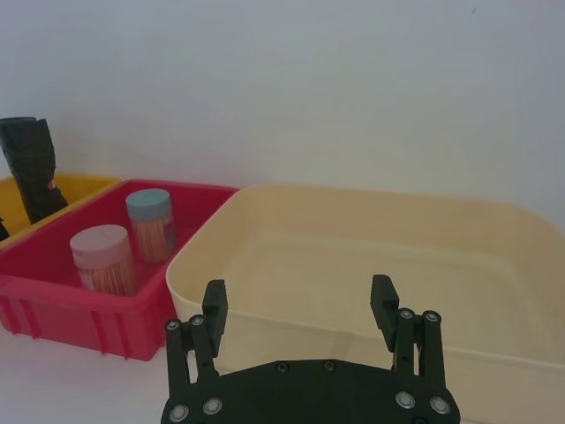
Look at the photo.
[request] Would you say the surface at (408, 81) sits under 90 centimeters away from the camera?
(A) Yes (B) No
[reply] A
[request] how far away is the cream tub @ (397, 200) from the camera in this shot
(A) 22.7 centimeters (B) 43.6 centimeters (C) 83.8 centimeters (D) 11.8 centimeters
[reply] B
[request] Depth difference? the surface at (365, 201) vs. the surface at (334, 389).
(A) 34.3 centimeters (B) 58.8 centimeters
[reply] A
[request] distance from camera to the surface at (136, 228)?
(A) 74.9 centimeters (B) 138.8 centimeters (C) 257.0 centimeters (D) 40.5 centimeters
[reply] D
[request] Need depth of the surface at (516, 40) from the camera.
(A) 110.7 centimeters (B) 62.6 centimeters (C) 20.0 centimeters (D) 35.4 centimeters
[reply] D
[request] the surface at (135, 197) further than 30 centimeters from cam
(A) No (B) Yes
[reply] B
